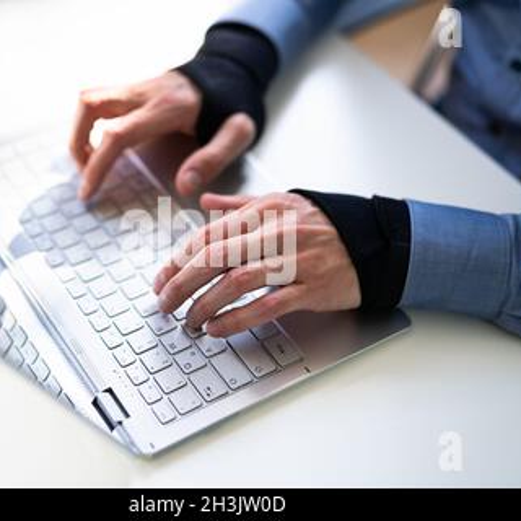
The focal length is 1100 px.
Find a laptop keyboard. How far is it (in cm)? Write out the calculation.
Position in the image: (126, 279)
Edges: (5, 145), (230, 393)
Apparent size = sqrt((230 - 5)^2 + (393 - 145)^2) = 335 px
Real size: about 25.0 cm
Depth = focal length * real size / apparent size = 1100 * 25.0 / 335 = 82.1 cm
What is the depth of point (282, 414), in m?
0.768
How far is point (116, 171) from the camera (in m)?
0.920
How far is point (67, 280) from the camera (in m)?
0.825
